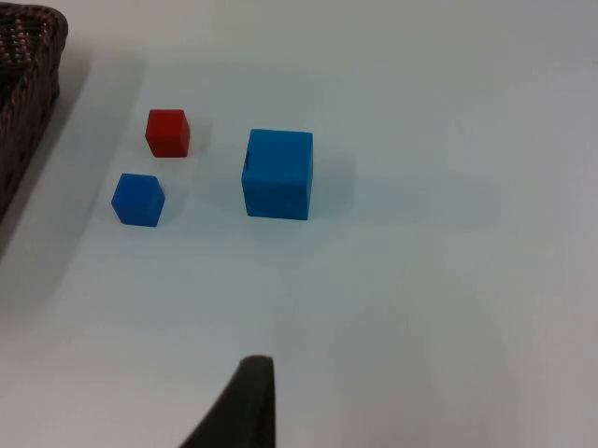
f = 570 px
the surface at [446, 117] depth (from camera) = 0.524 m
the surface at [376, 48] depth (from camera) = 0.586 m
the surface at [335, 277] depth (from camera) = 0.418 m
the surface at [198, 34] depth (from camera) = 0.601 m
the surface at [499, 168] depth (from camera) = 0.484 m
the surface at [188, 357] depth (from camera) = 0.379 m
